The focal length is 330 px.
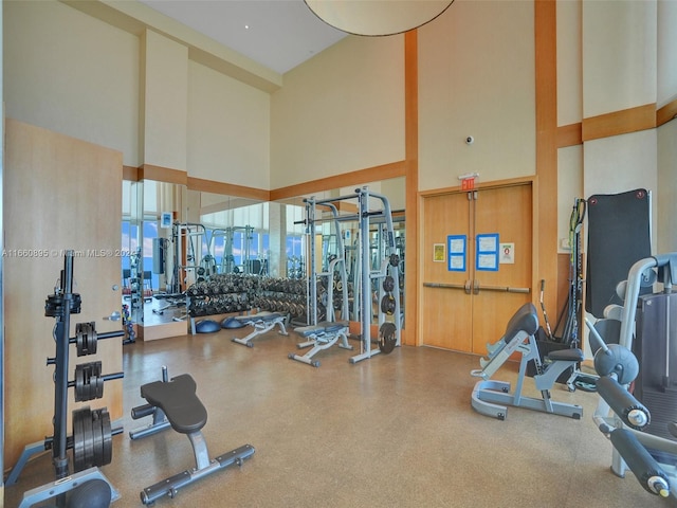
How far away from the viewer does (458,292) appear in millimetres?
4996

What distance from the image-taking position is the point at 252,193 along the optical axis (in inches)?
303

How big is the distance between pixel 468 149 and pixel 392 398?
358cm

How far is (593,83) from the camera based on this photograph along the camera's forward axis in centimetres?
377

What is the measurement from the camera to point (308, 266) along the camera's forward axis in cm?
593

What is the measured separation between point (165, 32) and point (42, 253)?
535cm

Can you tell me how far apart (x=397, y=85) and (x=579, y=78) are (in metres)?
2.59

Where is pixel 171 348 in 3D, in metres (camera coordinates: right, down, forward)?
(-2.60, 1.48, 5.13)

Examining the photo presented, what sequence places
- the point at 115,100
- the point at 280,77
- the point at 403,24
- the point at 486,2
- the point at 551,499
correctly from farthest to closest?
the point at 280,77 > the point at 115,100 > the point at 486,2 > the point at 403,24 > the point at 551,499

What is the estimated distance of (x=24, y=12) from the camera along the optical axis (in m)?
4.84

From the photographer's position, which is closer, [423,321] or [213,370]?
[213,370]

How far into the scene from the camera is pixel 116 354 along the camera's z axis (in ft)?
8.99

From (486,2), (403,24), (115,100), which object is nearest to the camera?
(403,24)

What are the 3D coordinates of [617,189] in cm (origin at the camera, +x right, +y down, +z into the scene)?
(309, -71, 364)

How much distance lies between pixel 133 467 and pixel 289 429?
1097 mm

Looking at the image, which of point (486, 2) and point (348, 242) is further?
point (348, 242)

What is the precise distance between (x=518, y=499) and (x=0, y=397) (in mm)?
2775

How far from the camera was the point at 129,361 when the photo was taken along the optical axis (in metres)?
4.50

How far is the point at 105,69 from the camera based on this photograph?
5.58 meters

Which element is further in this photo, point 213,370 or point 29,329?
point 213,370

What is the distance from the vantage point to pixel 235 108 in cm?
743

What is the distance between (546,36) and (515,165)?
5.19ft

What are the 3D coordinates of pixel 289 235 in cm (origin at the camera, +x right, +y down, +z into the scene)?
(-111, -42, 738)
